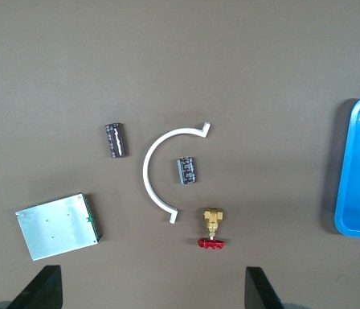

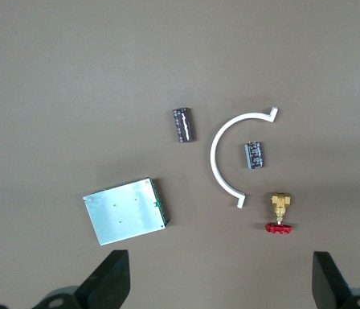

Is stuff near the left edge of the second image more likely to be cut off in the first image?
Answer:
yes
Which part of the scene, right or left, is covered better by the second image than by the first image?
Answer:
left
